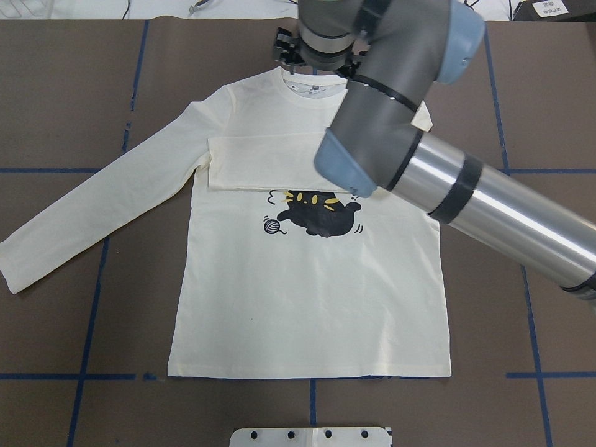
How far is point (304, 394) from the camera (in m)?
0.744
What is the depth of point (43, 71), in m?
0.979
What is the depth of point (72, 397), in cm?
73.9
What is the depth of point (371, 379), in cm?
75.8
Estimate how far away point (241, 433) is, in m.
0.709
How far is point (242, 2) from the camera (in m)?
1.201
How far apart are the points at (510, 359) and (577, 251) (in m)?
0.408
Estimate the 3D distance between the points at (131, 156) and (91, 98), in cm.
18.2
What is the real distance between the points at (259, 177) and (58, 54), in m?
0.569
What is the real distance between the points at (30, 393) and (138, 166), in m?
0.451
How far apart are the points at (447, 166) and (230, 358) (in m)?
0.530
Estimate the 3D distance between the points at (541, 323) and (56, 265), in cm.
90.8
